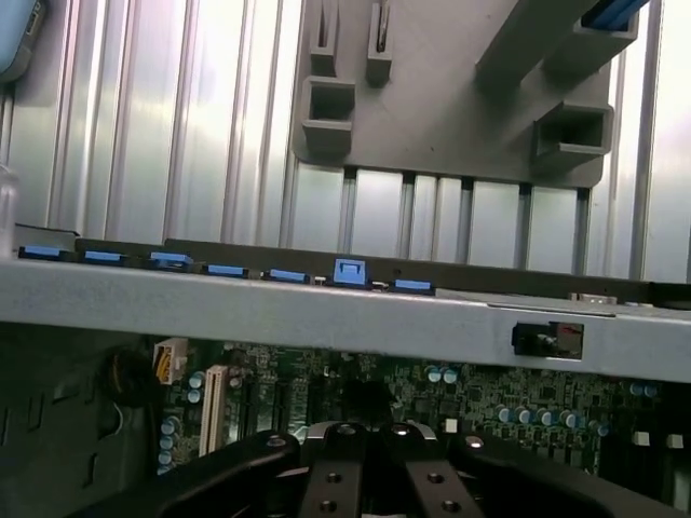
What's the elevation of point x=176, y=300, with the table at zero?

6.6 in

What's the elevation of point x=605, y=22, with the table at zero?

1.9 in

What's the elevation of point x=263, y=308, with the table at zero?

6.6 in

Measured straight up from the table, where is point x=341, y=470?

7.7 in

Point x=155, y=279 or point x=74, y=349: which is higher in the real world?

Point x=155, y=279

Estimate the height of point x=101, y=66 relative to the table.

0.0 in

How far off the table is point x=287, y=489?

7.3 in

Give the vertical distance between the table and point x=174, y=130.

0.0 in

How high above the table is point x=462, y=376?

0.8 in

